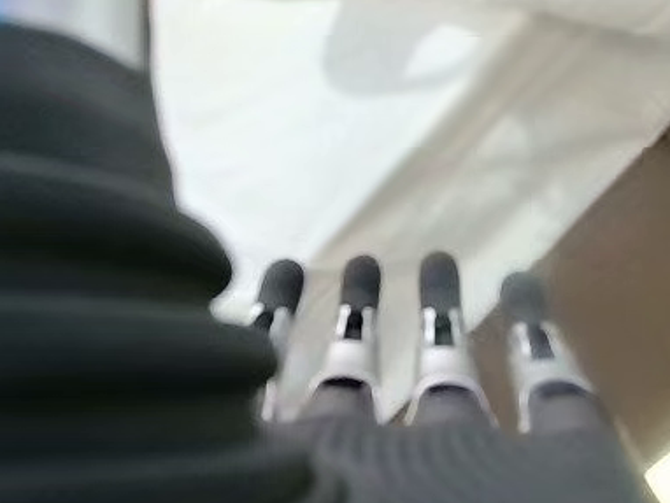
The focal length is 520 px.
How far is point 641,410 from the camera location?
1.092 ft

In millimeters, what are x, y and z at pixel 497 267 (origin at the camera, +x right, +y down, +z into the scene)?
(129, 13, 409)

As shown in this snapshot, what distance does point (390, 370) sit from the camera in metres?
0.436

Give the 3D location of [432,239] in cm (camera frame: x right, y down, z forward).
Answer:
(7.3, -0.9, 38.6)

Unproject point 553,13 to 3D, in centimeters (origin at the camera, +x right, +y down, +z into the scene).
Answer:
(12.9, -14.1, 29.9)

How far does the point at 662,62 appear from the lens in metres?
0.340

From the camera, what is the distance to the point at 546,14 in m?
0.307

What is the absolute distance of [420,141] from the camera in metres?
0.341

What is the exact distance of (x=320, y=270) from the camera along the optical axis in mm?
377

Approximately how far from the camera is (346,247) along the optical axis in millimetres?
371

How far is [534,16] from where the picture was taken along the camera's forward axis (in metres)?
0.312

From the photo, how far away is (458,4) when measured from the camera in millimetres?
317
